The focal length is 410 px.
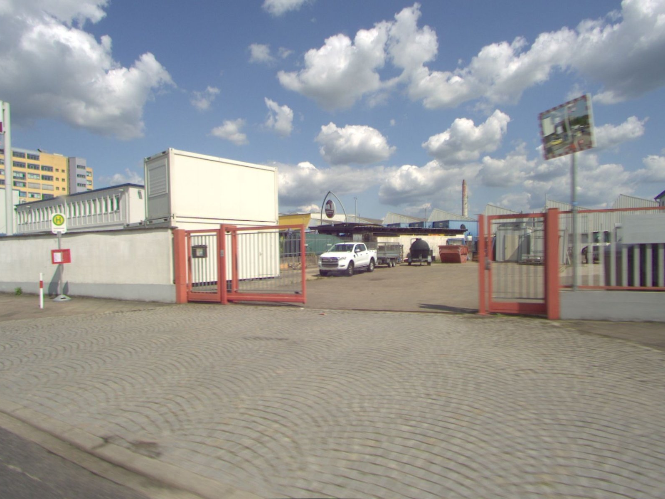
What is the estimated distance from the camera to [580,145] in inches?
297

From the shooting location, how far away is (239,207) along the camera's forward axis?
1965 cm

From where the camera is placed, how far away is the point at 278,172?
70.9ft

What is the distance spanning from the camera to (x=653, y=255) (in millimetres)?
7466

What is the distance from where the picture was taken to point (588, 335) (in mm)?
6826

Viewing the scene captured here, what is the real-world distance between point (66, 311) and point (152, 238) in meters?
2.87

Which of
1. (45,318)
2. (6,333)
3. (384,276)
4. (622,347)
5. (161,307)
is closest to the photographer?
(622,347)

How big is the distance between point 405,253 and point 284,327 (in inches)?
1213

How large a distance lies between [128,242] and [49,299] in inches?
136

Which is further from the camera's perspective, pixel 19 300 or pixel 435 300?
pixel 19 300

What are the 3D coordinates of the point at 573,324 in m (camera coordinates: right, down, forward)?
(4.38, 1.32, 7.62)

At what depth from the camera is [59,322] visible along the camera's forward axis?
9033mm

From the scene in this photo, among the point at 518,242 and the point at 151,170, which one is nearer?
the point at 151,170

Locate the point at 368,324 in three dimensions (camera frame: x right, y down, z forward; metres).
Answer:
(0.70, 1.43, 8.15)

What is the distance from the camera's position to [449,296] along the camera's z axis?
1277 cm

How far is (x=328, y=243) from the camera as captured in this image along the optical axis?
110 ft

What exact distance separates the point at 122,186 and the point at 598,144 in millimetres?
41337

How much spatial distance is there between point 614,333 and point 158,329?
26.9ft

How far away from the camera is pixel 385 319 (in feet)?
28.3

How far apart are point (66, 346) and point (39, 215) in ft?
176

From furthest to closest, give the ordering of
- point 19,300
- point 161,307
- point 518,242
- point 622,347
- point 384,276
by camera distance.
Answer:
point 518,242 > point 384,276 > point 19,300 > point 161,307 > point 622,347

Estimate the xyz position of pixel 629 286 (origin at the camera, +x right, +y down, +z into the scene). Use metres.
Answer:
(5.32, 0.64, 7.57)

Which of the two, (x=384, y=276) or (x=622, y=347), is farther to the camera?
(x=384, y=276)
